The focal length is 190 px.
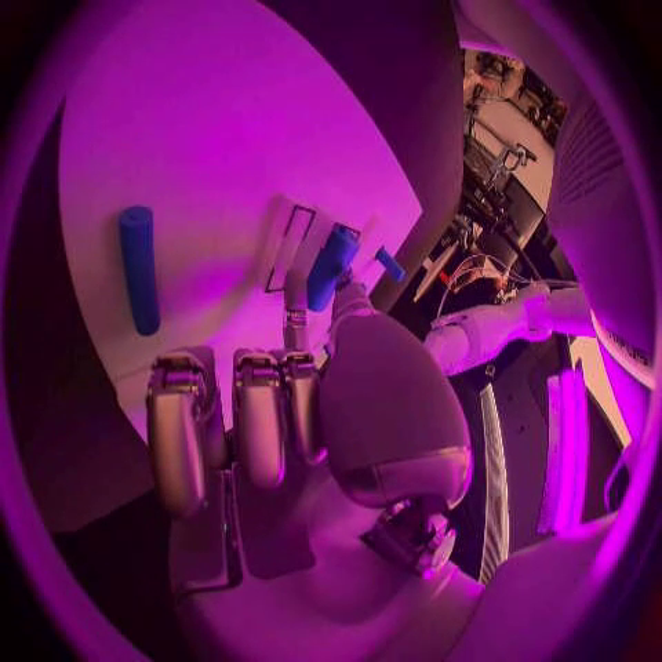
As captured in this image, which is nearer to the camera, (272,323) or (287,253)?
(287,253)

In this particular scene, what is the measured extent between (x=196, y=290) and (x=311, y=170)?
3.60 inches

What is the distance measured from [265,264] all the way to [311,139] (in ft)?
0.231

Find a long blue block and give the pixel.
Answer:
[138, 269]

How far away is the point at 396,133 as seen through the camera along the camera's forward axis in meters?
0.117

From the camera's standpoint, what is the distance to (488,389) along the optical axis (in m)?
2.083

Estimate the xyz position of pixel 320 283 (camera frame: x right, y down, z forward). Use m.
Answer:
(-0.004, -0.030, 0.144)

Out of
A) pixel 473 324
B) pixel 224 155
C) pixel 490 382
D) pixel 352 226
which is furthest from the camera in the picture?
pixel 490 382

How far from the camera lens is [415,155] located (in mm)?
155

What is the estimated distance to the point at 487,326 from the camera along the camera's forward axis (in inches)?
13.05

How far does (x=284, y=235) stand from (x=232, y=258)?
0.034m

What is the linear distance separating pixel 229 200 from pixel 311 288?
0.083 meters

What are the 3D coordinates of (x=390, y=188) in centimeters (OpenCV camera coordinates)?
(6.8, -12.1, 16.8)

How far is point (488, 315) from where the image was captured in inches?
13.44

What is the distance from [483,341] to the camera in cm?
32.9

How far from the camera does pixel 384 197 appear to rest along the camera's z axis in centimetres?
17.2

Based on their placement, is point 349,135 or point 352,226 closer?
point 349,135

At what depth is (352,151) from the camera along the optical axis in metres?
0.107
